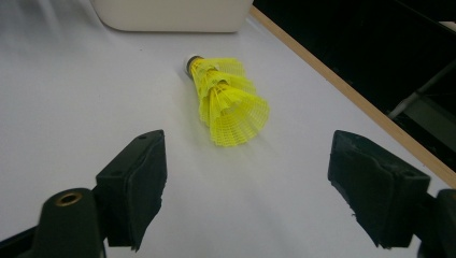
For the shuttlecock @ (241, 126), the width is 59 millimetres.
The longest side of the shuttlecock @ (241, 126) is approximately 104 millimetres.
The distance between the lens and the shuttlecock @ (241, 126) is 258 millimetres.
